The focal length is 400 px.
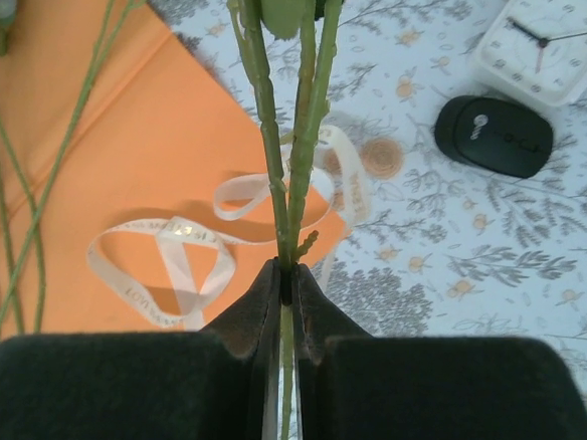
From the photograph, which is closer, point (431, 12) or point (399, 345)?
point (399, 345)

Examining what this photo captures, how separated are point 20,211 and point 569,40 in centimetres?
57.0

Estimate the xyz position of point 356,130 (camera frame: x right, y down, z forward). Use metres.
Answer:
(0.060, -0.086, 0.377)

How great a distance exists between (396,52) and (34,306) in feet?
1.600

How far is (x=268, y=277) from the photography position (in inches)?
4.83

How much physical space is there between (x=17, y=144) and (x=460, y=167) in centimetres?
48.1

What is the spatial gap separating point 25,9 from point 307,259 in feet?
1.369

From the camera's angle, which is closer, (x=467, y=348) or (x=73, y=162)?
(x=467, y=348)

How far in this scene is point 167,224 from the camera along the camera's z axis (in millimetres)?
418

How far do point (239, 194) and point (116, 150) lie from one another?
0.148m

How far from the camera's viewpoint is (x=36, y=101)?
0.441 meters

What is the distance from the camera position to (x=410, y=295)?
0.378m

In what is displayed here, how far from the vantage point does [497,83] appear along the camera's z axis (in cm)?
33.7

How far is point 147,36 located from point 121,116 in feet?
0.285

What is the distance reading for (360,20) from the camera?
1.211 ft

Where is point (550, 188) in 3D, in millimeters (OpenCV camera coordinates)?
(228, -28, 349)

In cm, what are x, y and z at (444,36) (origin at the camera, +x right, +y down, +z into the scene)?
(13.7, -16.6, 35.6)

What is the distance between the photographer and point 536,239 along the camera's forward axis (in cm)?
35.4

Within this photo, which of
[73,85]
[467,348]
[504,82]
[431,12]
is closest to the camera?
[467,348]

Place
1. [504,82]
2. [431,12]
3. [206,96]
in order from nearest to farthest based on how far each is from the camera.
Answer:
[504,82]
[431,12]
[206,96]

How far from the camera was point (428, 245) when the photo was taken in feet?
1.220

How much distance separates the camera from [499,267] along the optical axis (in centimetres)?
36.1

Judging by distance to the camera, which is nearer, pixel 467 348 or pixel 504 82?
pixel 467 348
